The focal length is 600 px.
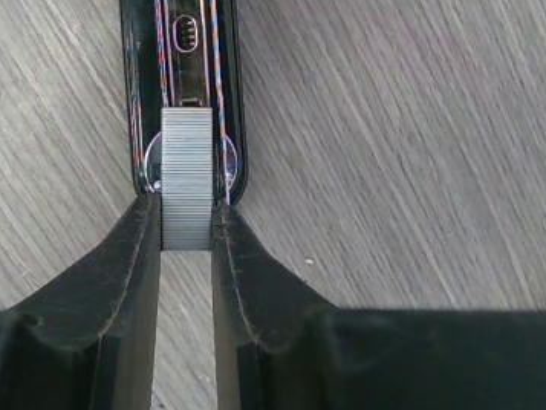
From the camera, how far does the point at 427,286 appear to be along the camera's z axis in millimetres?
222

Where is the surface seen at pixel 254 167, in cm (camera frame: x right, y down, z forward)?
(-0.6, -1.2, 19.5)

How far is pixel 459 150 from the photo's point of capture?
209 millimetres

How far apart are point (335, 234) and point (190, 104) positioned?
0.258 feet

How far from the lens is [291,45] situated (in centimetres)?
18.6

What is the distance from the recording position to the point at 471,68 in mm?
202

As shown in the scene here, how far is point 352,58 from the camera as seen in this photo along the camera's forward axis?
192 mm

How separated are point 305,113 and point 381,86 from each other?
0.087ft

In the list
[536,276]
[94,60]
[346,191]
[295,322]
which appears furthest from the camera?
[536,276]

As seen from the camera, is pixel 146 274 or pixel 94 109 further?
pixel 94 109

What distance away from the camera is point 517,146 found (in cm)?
21.3

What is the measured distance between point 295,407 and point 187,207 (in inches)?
3.96

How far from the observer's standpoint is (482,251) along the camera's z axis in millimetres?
222

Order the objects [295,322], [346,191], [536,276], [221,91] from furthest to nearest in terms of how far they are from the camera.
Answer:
[536,276] > [346,191] > [221,91] > [295,322]

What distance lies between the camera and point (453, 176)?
0.211 meters

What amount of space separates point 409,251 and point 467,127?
4.6 centimetres

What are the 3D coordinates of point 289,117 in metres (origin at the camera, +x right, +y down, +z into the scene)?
(0.005, -0.028, 0.193)

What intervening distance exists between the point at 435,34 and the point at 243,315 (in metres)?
0.146

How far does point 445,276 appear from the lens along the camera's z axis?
0.729 ft

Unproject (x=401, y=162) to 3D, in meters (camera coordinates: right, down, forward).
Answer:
(0.042, -0.014, 0.206)

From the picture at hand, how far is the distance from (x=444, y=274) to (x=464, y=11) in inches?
3.54

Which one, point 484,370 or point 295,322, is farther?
point 295,322

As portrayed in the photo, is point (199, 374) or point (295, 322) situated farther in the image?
point (199, 374)
